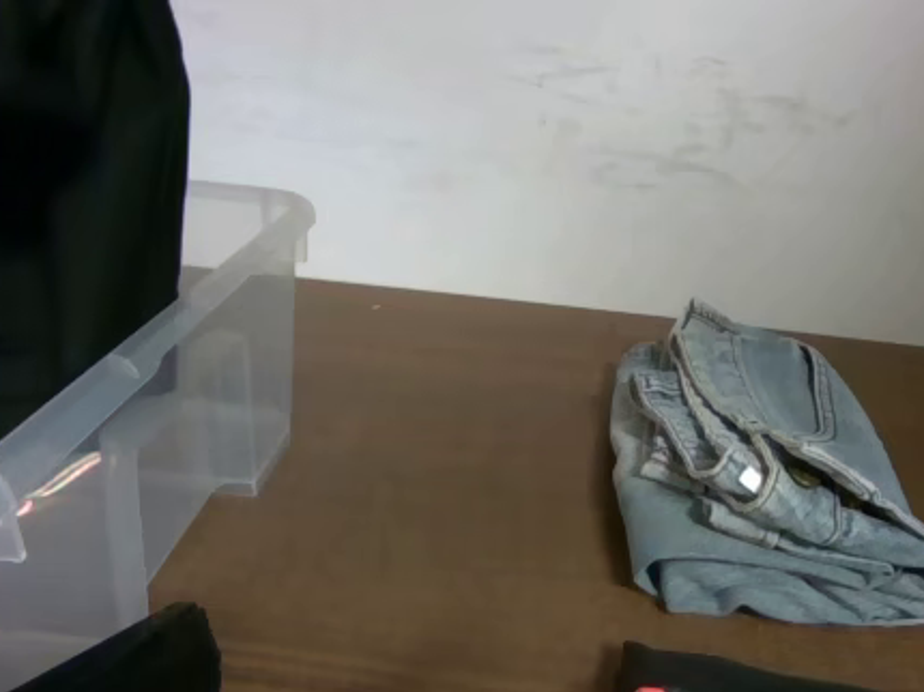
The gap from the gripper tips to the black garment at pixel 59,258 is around 23.5 cm.
